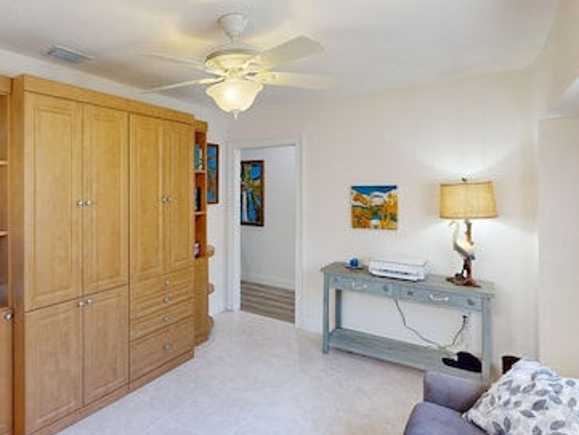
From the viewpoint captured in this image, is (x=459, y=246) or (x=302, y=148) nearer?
(x=459, y=246)

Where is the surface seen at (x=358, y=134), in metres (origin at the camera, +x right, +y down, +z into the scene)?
(0.60, -0.78, 4.13)

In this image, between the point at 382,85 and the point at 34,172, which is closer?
the point at 34,172

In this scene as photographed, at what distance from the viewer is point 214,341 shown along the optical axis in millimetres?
3921

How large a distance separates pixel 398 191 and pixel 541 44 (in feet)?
4.71

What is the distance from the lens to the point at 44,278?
215 centimetres

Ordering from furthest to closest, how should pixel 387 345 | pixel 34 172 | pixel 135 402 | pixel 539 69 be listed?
pixel 387 345, pixel 539 69, pixel 135 402, pixel 34 172

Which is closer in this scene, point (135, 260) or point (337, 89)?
point (135, 260)

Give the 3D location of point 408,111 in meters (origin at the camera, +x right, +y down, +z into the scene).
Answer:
(0.98, -0.92, 3.94)

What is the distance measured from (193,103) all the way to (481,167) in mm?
2671

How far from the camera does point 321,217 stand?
170 inches

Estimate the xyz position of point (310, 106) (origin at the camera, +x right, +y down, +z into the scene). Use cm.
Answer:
(17, -111, 432)

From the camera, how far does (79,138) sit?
234 centimetres

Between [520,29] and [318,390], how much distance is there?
8.52ft

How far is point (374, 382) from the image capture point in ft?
10.9

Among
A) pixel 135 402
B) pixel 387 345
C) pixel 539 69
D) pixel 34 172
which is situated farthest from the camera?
pixel 387 345

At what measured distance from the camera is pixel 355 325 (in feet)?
13.8

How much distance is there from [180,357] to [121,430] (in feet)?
3.24

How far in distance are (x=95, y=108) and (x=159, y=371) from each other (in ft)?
6.55

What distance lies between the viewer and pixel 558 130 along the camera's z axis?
2879mm

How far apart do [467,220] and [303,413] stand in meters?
1.91

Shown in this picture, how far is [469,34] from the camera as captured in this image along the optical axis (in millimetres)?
2741

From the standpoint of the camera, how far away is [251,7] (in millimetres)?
2100
